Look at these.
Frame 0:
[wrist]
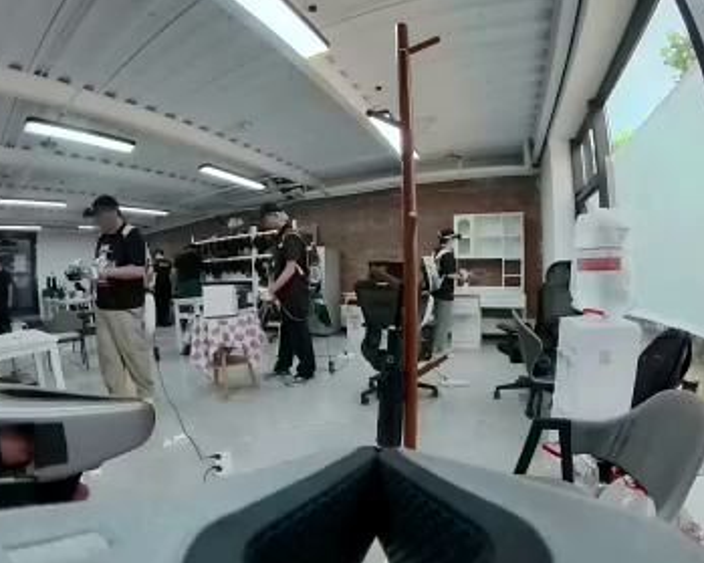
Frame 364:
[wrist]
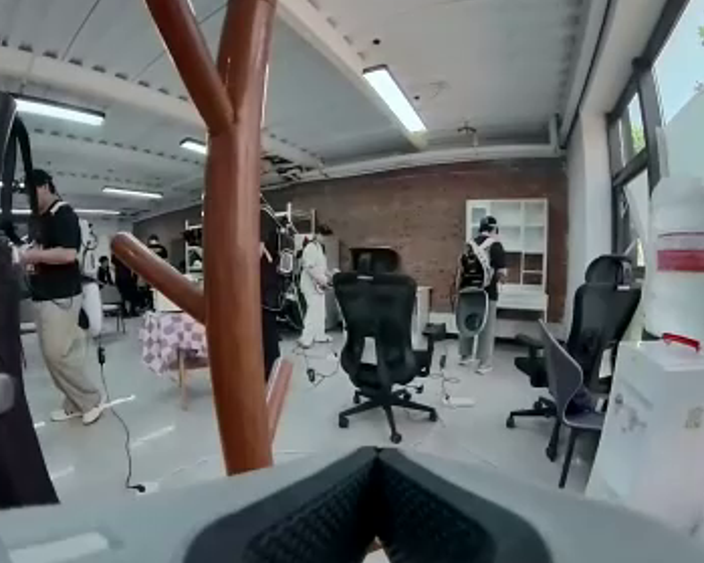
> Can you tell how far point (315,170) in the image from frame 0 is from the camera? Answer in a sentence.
Point (315,170) in the image from frame 0 is at a depth of 4.99 m.
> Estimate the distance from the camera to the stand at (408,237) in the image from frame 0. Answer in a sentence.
Seen from the camera, the stand at (408,237) in the image from frame 0 lies at a depth of 0.68 m.
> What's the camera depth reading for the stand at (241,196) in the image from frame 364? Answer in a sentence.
The distance between the camera and the stand at (241,196) in the image from frame 364 comes out to 0.16 m.
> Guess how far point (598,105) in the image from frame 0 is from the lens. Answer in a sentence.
The distance between the camera and point (598,105) in the image from frame 0 comes out to 1.96 m.
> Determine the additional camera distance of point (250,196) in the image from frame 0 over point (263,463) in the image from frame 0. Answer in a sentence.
Relative to the camera, point (250,196) in the image from frame 0 is deeper than point (263,463) in the image from frame 0 by 4.07 m.
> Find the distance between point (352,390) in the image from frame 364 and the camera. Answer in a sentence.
Point (352,390) in the image from frame 364 lies at roughly 2.42 m from the camera.
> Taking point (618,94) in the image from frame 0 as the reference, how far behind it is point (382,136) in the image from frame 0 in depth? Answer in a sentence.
Behind point (618,94) in the image from frame 0, at a greater camera distance, sits point (382,136) in the image from frame 0, by 1.63 m.
